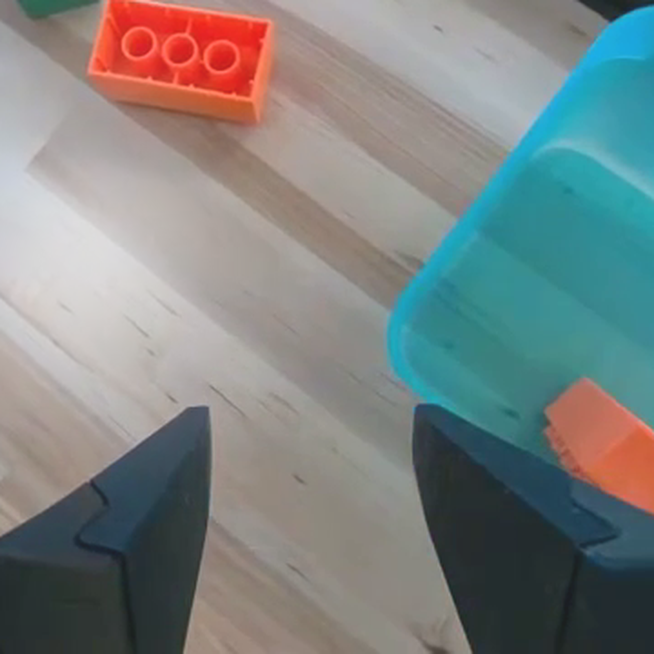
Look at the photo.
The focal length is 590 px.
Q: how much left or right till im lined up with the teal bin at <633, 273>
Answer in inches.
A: right: 5.0 inches
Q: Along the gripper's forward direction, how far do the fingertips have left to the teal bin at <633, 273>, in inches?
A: ~4.6 inches
